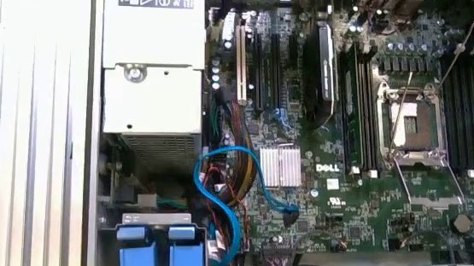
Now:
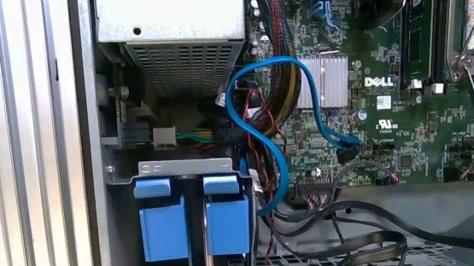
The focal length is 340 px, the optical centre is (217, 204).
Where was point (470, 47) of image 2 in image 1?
[397, 144]
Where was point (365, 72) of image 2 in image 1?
[316, 160]
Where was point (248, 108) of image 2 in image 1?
[216, 184]
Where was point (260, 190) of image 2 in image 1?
[223, 247]
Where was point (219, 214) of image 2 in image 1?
[180, 255]
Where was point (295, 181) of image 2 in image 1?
[260, 246]
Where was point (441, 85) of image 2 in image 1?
[375, 172]
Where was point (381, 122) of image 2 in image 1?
[331, 199]
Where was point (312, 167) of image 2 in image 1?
[274, 235]
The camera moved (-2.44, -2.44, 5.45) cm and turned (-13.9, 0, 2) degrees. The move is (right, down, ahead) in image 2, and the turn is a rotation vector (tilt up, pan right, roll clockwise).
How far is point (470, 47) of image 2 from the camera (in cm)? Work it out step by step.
Same point in image 1: (397, 144)
Lens distortion: small
Without the rotation = (397, 144) rotated by (13.9, 0, -2) degrees = (407, 46)
Disparity in x = 407 - 470 = -63 px
Pixels from centre = 407 - 217 = 190 px
Depth = (focal length * move right - pixels from centre * move ahead) / disparity = (340 * (-2.44) - 190 * 5.45) / (-63) = (-829.6 - 1035.5) / (-63) = -1865.1 / (-63) = 29.6 cm
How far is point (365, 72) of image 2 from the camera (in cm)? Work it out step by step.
Same point in image 1: (316, 160)
Lens distortion: small
Without the rotation = (316, 160) rotated by (13.9, 0, -2) degrees = (319, 68)
Disparity in x = 319 - 365 = -46 px
Pixels from centre = 319 - 217 = 102 px
Depth = (focal length * move right - pixels from centre * move ahead) / disparity = (340 * (-2.44) - 102 * 5.45) / (-46) = (-829.6 - 555.9) / (-46) = -1385.5 / (-46) = 30.1 cm
